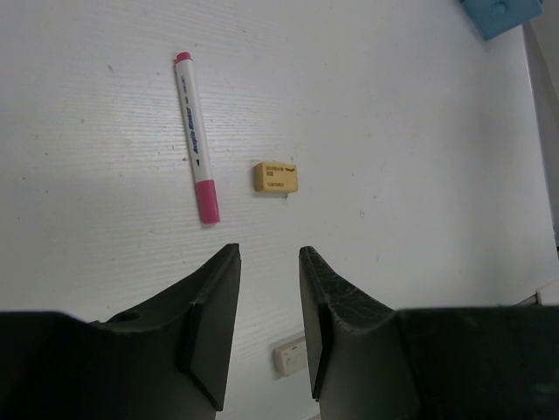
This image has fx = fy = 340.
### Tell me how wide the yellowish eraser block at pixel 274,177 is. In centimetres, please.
roughly 2.3 centimeters

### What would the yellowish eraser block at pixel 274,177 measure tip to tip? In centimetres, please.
roughly 3.5 centimeters

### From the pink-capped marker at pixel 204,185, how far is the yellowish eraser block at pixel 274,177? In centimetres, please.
roughly 5.6 centimeters

